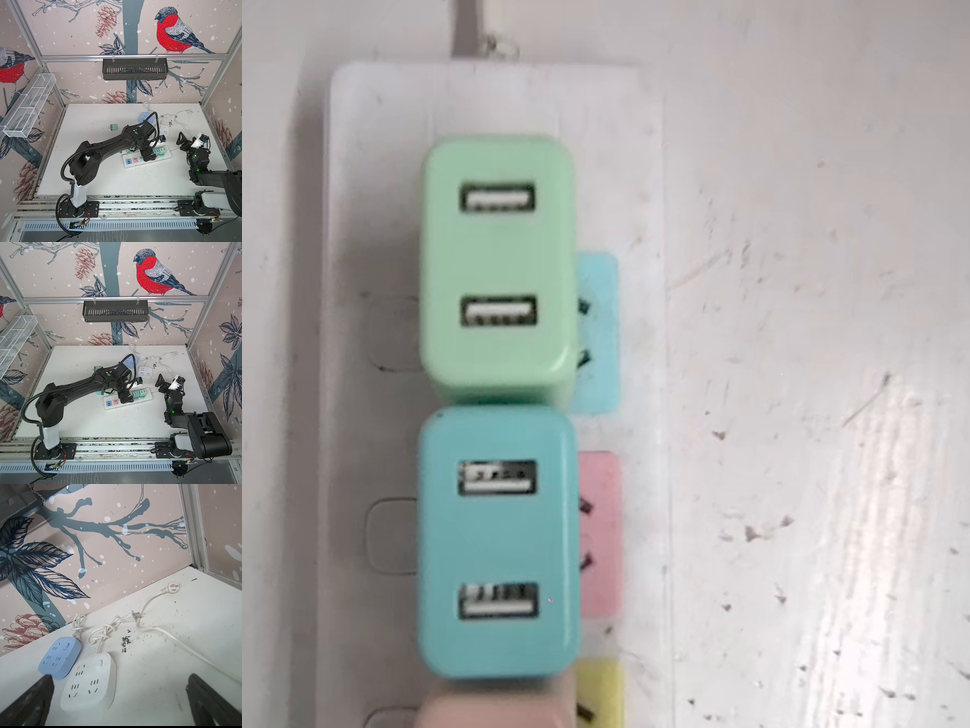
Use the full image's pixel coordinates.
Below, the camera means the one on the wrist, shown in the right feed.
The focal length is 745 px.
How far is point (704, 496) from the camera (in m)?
0.195
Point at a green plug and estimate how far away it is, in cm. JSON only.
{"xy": [495, 274], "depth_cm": 12.2}
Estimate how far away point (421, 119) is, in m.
0.168
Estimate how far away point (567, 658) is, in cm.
11.7
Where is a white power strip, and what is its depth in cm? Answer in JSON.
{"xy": [631, 157], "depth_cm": 16.9}
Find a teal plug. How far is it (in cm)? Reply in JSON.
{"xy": [499, 558], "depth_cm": 11.9}
